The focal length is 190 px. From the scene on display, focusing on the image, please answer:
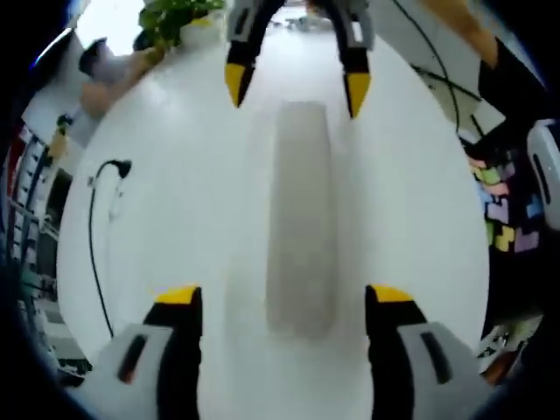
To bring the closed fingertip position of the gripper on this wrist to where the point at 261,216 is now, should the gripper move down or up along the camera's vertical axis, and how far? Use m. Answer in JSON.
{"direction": "up", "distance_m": 0.041}

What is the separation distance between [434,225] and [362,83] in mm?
163

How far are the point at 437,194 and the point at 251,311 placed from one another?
23.9 centimetres

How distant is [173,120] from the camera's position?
269mm

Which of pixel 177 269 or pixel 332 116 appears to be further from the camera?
pixel 332 116

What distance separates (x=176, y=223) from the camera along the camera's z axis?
0.628ft

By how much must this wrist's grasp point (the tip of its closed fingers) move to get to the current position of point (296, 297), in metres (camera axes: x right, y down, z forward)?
(0.012, 0.031, 0.025)

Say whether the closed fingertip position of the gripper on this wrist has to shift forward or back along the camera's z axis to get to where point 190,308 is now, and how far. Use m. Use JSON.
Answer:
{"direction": "back", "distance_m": 0.052}

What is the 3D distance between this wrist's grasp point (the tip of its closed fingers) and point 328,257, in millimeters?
54

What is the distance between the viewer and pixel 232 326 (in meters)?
0.145

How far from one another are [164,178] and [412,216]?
12.43 inches

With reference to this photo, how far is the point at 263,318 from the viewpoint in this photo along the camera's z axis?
0.145 metres

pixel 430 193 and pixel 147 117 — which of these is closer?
pixel 430 193

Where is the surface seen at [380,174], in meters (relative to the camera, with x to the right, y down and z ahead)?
(0.103, -0.035, 0.179)

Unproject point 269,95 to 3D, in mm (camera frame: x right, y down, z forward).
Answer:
(-25, -172, 246)

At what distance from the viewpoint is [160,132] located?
26.4 cm

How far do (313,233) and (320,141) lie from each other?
0.354ft

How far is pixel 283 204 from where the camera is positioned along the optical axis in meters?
0.182

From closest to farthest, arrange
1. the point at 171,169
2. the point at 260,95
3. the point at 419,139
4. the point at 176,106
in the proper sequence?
the point at 419,139 < the point at 171,169 < the point at 260,95 < the point at 176,106

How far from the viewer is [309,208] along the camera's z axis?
17.7 centimetres

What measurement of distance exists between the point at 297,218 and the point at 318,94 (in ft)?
0.638

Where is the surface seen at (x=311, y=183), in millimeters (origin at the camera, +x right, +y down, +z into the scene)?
(26, -24, 186)

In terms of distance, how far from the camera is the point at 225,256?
6.73 inches

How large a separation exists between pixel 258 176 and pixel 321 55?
1.062 ft

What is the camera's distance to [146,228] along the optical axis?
0.196m

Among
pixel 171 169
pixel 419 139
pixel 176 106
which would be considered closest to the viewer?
pixel 419 139

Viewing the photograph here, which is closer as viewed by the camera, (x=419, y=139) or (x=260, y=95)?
(x=419, y=139)
